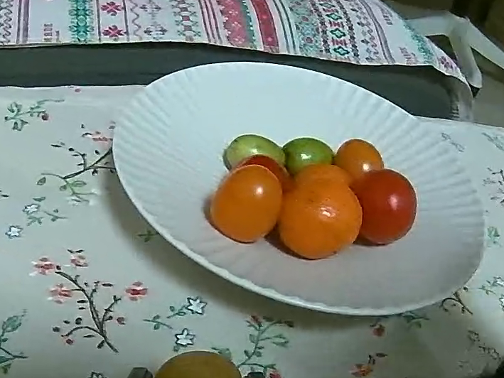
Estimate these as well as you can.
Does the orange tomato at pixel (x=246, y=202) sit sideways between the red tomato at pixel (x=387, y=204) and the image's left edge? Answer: Yes
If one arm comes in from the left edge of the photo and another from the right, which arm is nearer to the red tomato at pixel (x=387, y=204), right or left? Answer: Right
